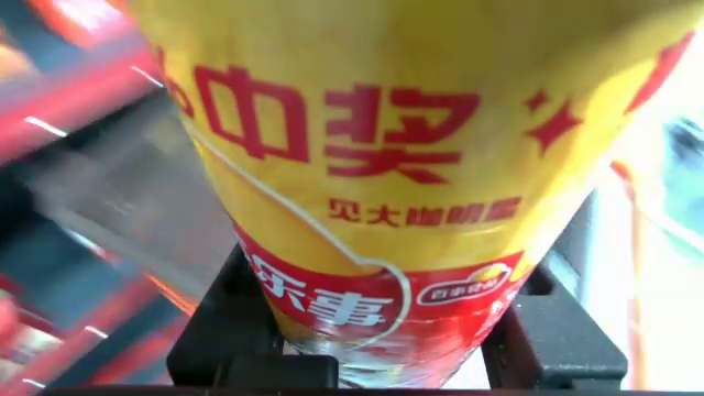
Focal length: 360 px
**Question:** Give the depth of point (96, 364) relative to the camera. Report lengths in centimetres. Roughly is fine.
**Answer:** 73 centimetres

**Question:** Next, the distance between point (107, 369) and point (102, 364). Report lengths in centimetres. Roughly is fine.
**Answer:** 2 centimetres

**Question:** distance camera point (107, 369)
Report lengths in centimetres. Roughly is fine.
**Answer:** 75 centimetres

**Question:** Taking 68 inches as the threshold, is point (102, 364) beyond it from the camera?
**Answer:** nope

